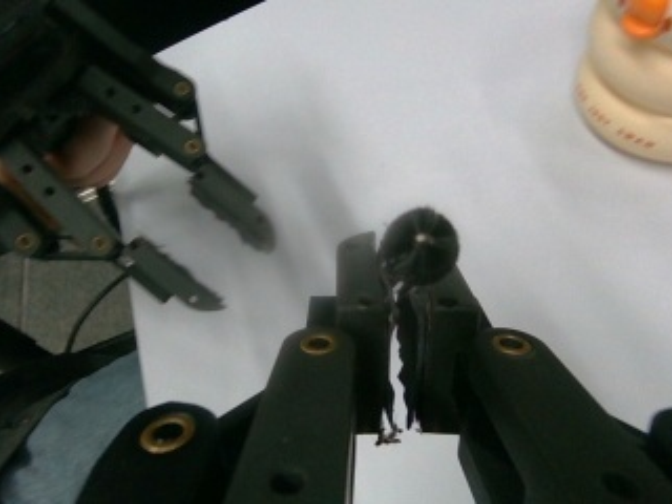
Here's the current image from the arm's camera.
Prompt: Order the point at (80, 393) and the point at (15, 61) by distance to the camera: which is closest? Tell me briefly.
Response: Looks like the point at (15, 61).

Prompt: Range to the point at (435, 376)? Tell me briefly.
Response: Maybe 8.0cm.

Prompt: Of the two, the point at (408, 307) and the point at (387, 133), which is closest to the camera? Answer in a sentence.
Response: I'd say the point at (408, 307).

Prompt: How far away does the point at (143, 257) sit from the point where this was shot? Tell me briefly.
Response: Close to 15.8cm.

Prompt: depth from camera for the point at (383, 206)
Tell me briefly.
Response: 26.8cm.

